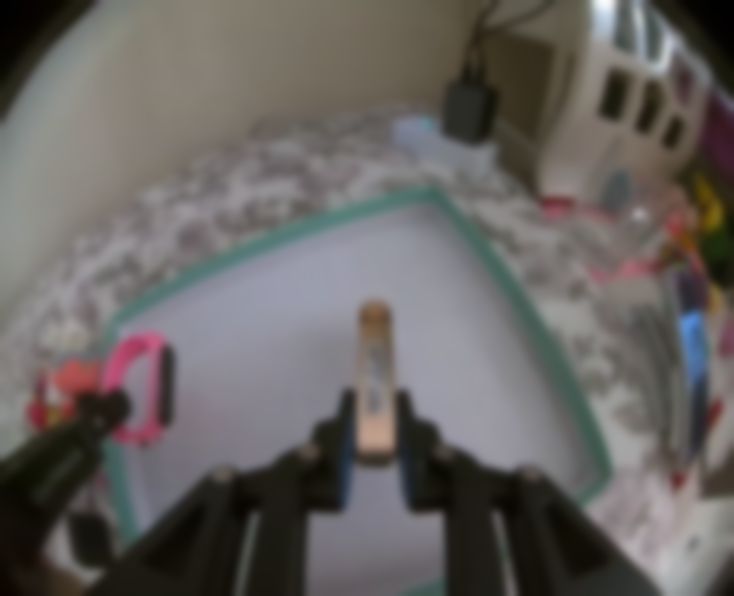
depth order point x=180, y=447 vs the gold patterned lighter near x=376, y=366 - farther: Point x=180, y=447
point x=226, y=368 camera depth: 6.6 inches
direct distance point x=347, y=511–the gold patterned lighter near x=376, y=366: 3.3 inches
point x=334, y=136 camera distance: 12.0 inches
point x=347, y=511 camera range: 5.0 inches
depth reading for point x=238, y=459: 5.5 inches
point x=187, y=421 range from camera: 6.0 inches
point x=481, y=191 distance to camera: 9.4 inches
